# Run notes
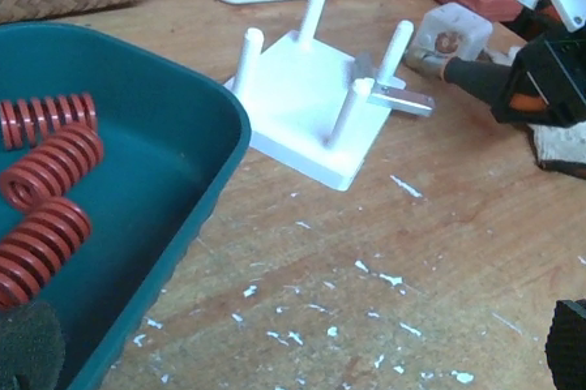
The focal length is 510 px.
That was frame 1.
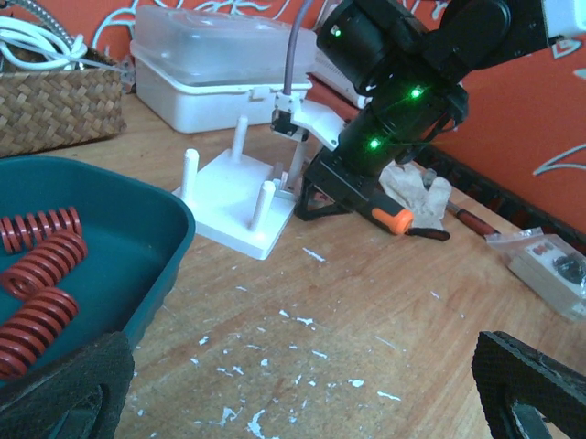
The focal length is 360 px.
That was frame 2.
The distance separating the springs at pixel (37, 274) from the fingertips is 23 centimetres.
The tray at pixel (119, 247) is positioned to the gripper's left.
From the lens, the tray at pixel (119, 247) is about 31 centimetres away.
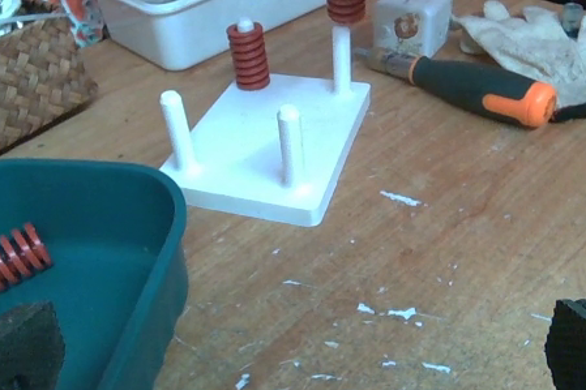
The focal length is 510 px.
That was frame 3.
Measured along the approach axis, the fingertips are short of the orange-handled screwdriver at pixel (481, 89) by 30 centimetres.
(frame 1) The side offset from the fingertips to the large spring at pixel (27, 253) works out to 12 centimetres left.
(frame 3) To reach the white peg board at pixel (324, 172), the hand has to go right.
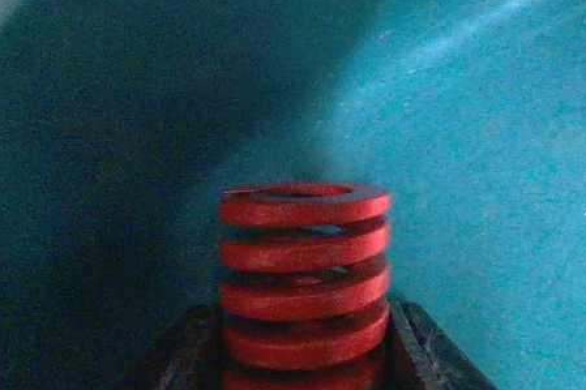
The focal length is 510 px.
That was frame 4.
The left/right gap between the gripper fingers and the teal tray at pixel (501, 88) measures 3 centimetres right.
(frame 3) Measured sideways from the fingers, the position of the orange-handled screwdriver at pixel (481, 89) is 14 centimetres right.
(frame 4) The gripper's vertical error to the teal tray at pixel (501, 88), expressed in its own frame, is 4 centimetres up.
